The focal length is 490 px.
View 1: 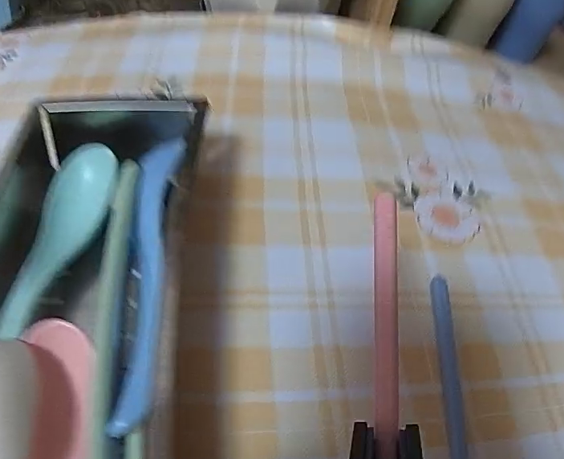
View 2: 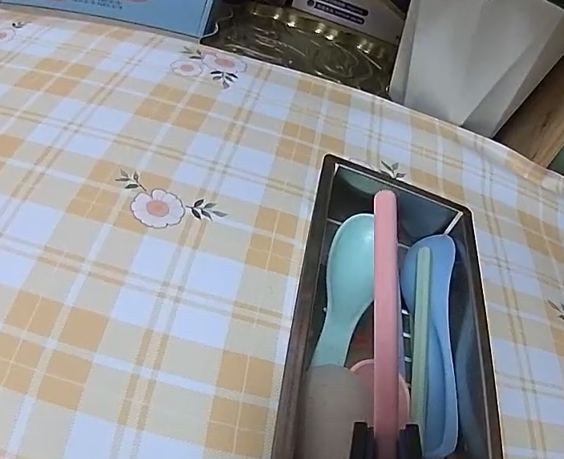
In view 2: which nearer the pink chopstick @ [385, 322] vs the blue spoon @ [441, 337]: pink chopstick
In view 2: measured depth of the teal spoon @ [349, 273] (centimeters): 26.0
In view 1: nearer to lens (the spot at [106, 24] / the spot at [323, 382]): spot at [323, 382]
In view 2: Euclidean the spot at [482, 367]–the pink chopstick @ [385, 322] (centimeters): 9.2
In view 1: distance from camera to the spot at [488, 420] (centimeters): 18.6
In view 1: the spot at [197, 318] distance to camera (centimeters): 20.7
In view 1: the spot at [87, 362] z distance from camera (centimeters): 16.7
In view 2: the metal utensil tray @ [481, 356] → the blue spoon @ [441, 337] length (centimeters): 2.5
